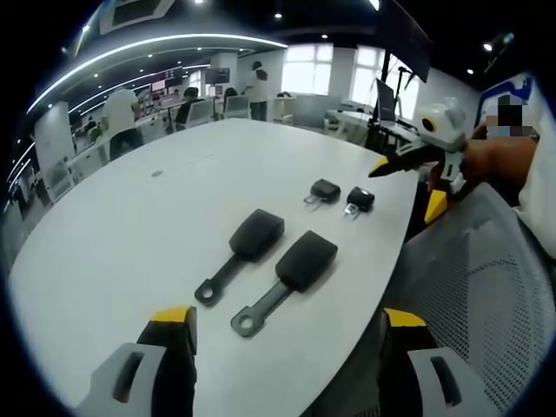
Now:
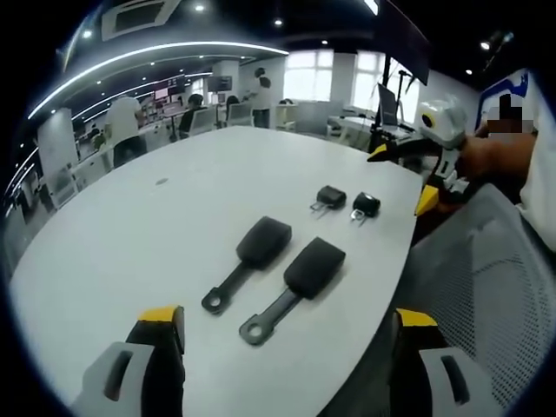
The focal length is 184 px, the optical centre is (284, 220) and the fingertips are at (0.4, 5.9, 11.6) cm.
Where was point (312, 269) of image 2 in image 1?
[303, 263]
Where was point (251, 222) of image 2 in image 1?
[244, 215]
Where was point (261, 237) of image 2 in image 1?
[254, 230]
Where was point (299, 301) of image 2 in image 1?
[290, 293]
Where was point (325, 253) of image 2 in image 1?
[317, 246]
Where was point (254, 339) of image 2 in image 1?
[246, 331]
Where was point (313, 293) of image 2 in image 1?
[304, 286]
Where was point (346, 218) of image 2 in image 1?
[339, 212]
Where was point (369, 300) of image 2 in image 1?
[361, 294]
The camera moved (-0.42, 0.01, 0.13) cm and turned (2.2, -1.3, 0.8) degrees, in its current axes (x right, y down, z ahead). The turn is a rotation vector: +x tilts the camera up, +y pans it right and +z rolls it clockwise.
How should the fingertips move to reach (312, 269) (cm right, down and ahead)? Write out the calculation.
Match in image 1: (303, 263)
Lens distortion: small
With the camera's turn undone = (303, 263) rotated by (-2.2, 1.3, -0.8) degrees = (308, 270)
Disparity in x = 308 - 312 = -4 px, too small to triangulate
Depth ≈ 20.5 cm
Right of the camera ≈ 3.2 cm
Down from the camera ≈ 5.7 cm
Offset = (right, down, depth) - fingertips = (3.2, 5.7, 20.5) - (0.4, 5.9, 11.6) = (2.8, -0.2, 8.9) cm
Is that point where the fingertips would close? no
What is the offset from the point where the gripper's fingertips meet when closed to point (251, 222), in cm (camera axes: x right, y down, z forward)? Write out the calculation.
Match in image 1: (244, 215)
Lens distortion: small
With the camera's turn undone = (244, 215) rotated by (-2.2, 1.3, -0.8) degrees = (248, 223)
Disparity in x = 248 - 251 = -3 px, too small to triangulate
Depth ≈ 29.8 cm
Right of the camera ≈ -5.4 cm
Down from the camera ≈ 0.5 cm
Offset = (right, down, depth) - fingertips = (-5.4, 0.5, 29.8) - (0.4, 5.9, 11.6) = (-5.8, -5.4, 18.2) cm
Is that point where the fingertips would close? no
